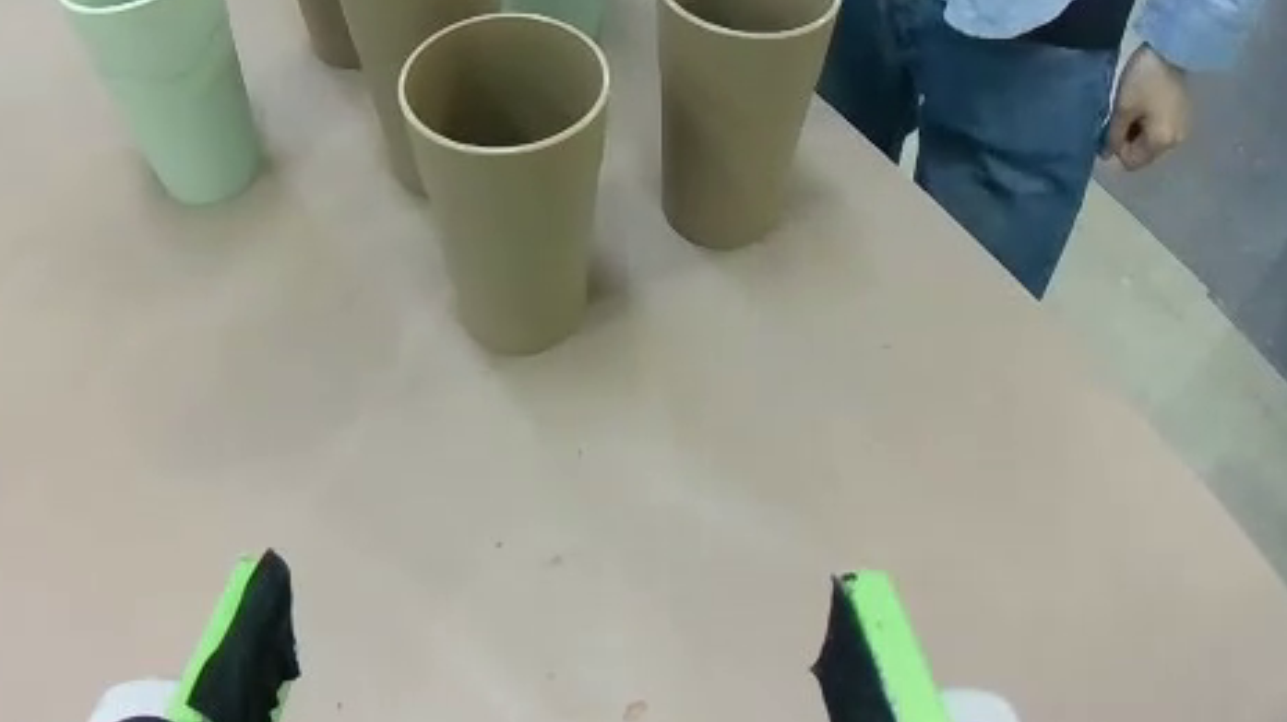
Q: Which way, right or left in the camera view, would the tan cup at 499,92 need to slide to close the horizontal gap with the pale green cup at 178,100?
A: left
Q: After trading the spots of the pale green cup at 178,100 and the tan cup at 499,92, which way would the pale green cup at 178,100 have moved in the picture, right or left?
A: right
